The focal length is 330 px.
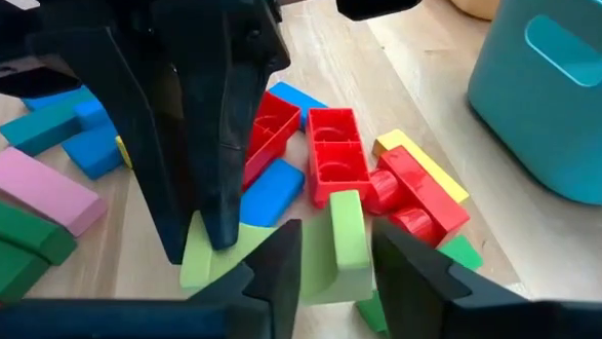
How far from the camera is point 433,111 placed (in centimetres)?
29.8

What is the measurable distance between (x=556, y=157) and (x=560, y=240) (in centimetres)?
5.7

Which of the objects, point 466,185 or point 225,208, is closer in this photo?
point 225,208

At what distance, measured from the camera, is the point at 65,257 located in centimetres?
18.5

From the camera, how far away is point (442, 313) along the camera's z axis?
6.0cm

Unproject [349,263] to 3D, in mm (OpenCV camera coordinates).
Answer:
(14, 28, 100)

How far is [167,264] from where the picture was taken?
0.19m

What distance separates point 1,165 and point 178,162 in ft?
0.54

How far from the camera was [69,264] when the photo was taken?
0.606 ft

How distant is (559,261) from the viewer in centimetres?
21.5

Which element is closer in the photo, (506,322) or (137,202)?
(506,322)

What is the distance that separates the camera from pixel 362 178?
0.653 ft

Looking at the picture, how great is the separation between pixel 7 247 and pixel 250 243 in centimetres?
14.3

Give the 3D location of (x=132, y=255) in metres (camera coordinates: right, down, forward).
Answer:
(-0.097, 0.049, 0.191)

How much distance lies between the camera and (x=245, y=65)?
0.12 m

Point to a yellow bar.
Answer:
[426,166]

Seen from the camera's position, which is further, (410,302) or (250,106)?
(250,106)

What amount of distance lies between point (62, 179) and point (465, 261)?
0.777 feet
